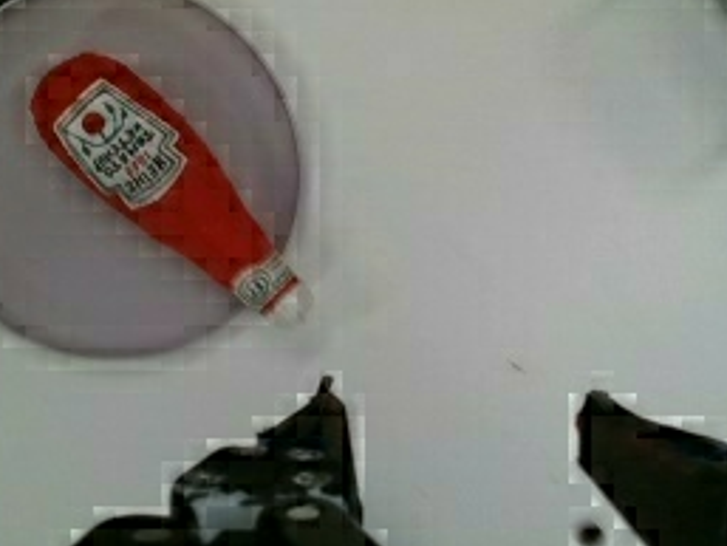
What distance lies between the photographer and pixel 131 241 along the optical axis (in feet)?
1.707

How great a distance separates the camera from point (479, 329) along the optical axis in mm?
563

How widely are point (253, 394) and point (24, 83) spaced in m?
0.234

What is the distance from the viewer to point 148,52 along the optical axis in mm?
520

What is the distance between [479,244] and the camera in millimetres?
561

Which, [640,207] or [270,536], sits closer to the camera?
[270,536]

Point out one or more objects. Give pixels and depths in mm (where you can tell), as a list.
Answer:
- ketchup (165, 185)
- table (536, 154): 565 mm

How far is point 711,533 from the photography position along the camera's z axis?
140 mm

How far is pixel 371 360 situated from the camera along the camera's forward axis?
55.3cm

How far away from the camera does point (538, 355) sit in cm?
57.0

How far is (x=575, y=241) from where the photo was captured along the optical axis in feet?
1.869

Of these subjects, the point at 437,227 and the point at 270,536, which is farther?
the point at 437,227

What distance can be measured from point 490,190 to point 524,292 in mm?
69

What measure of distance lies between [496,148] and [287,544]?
18.98 inches

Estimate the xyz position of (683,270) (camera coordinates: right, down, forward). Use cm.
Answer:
(20.5, -0.2, 58.1)

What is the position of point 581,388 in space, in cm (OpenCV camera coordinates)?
(14.0, 7.5, 57.5)

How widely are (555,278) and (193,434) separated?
0.821ft
